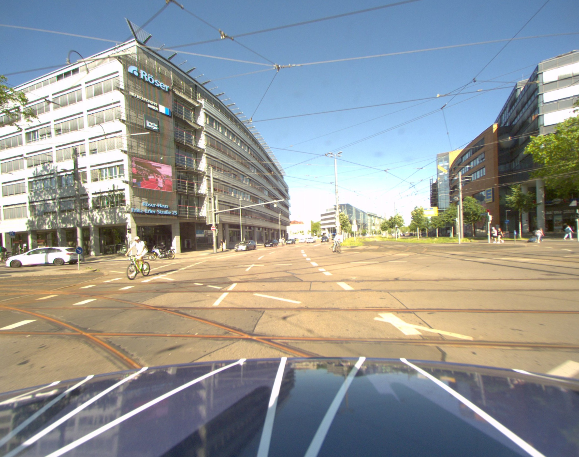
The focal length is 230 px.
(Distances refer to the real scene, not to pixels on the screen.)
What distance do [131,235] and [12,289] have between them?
708 inches

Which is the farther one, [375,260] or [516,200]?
[516,200]

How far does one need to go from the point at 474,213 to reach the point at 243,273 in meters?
50.6

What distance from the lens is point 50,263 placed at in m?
17.7

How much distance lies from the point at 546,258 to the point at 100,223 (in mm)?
38652

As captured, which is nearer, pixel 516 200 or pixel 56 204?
pixel 56 204

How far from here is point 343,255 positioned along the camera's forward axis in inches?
710

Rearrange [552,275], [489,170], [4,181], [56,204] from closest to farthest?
1. [552,275]
2. [56,204]
3. [4,181]
4. [489,170]

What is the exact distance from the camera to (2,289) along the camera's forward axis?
28.7ft

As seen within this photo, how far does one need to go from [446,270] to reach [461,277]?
4.68ft

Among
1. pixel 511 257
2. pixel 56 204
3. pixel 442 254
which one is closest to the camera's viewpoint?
pixel 511 257

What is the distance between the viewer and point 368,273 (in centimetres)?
965

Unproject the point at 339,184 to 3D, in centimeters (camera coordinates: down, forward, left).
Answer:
(-671, 3636, -761)

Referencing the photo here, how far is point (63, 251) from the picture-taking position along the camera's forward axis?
18.0m

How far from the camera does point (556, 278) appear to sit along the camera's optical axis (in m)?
7.91

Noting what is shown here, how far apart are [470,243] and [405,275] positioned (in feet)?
79.7

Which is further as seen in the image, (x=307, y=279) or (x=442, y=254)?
(x=442, y=254)

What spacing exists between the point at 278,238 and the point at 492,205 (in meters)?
52.8

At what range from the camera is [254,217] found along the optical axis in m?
48.4

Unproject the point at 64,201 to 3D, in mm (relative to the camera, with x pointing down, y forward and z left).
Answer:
(-3414, 28760, 28524)

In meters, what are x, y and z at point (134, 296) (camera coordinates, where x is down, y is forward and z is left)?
(2.15, 7.06, 4.89)

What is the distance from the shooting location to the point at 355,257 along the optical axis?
52.3 ft

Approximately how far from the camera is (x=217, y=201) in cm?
3145
